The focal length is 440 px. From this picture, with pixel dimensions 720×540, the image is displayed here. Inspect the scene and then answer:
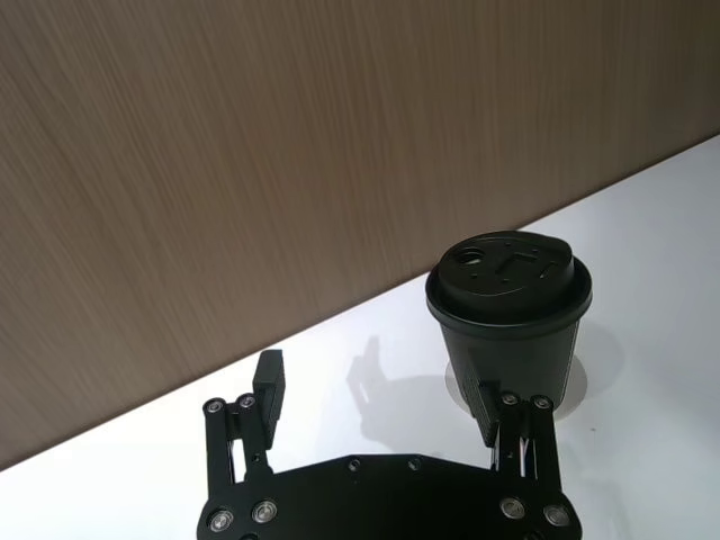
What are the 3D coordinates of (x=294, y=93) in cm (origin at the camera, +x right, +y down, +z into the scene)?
(-4.9, -13.5, 33.5)

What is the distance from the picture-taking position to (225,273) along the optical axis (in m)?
0.365

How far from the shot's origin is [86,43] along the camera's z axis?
268 mm

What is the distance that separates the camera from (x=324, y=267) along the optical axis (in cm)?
40.6

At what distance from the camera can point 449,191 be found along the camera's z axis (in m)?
0.437

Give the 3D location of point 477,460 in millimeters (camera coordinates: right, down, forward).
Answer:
(72, 115, 268)

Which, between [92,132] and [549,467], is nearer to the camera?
[549,467]

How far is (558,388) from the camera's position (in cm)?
25.9

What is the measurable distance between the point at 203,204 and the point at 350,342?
16.8cm

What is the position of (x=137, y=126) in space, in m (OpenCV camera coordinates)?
(-0.150, -0.098, 0.297)

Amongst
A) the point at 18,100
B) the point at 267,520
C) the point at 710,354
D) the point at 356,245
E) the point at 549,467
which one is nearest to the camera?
the point at 267,520

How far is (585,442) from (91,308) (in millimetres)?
347

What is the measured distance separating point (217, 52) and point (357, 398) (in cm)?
26.5

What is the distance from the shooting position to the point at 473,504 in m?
0.113

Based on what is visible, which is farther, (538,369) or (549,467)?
(538,369)

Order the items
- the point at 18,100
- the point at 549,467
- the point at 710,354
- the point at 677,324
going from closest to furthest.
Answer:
the point at 549,467, the point at 18,100, the point at 710,354, the point at 677,324

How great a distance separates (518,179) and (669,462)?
0.309 metres

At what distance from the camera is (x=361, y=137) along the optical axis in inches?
14.70

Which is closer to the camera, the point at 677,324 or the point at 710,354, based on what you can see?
the point at 710,354

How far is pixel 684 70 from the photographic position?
522 mm

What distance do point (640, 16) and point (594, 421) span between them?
43.1 centimetres

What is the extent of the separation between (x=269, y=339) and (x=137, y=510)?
0.166 meters

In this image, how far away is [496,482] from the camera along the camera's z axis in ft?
0.389
